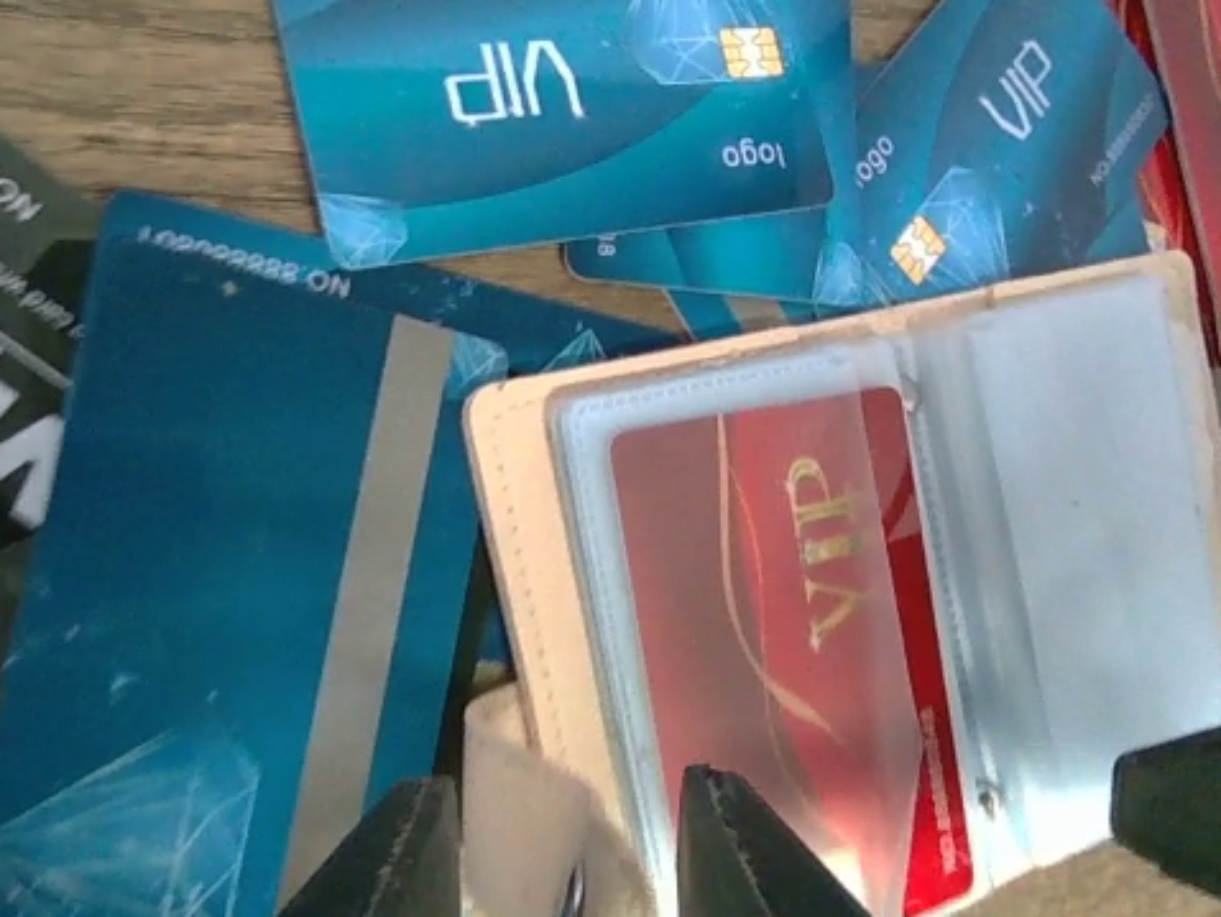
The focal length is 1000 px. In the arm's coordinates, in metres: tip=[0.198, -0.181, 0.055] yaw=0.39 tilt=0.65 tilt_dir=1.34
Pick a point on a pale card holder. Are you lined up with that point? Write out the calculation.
Pale card holder: at (1056, 394)
Where the gripper would land if lowered vertically: (440, 752)
Offset right in the picture ≈ 0.114 m
Offset up in the picture ≈ 0.054 m
Picture right, in the arm's axes = (cos(yaw), sin(yaw)) = (cos(0.39), sin(0.39)) = (0.925, 0.380)
Picture up, in the arm's axes = (-sin(yaw), cos(yaw)) = (-0.380, 0.925)
Move = offset right · picture right + offset up · picture up = 0.114 · (0.925, 0.380) + 0.054 · (-0.380, 0.925) = (0.085, 0.093) m
New position = tip + move = (0.198, -0.181) + (0.085, 0.093) = (0.283, -0.088) m
Length of the move = √(0.085² + 0.093²) = 0.126 m
Lined up (within 0.02 m)? 0.126 ≥ 0.02, so no
